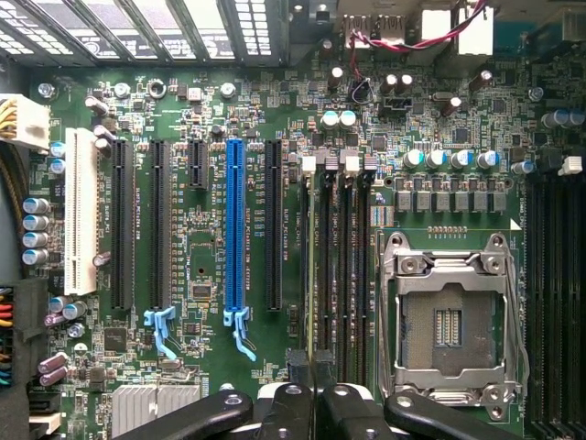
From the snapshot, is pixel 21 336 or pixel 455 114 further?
pixel 455 114

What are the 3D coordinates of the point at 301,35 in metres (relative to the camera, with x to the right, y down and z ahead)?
(0.005, -0.100, 0.189)

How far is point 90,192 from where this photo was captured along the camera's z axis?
7.54 inches

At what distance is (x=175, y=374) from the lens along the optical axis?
0.20 meters

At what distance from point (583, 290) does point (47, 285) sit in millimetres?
294

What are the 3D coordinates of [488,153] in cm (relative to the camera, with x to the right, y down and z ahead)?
(10.5, -3.8, 19.2)

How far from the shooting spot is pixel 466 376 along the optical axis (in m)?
0.19

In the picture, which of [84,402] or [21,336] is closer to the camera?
[21,336]

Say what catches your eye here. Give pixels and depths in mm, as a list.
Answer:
- CPU socket [448, 324]: 196 mm
- motherboard [221, 101]: 199 mm

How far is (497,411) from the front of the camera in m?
0.20

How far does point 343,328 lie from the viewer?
0.643 ft

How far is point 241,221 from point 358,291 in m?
0.07

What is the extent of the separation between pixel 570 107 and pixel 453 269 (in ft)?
0.38

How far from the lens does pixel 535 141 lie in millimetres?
199

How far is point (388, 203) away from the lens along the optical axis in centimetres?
19.8

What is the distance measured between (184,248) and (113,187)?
0.163ft

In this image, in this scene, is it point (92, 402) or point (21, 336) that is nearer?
point (21, 336)

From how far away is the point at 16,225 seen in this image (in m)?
0.19
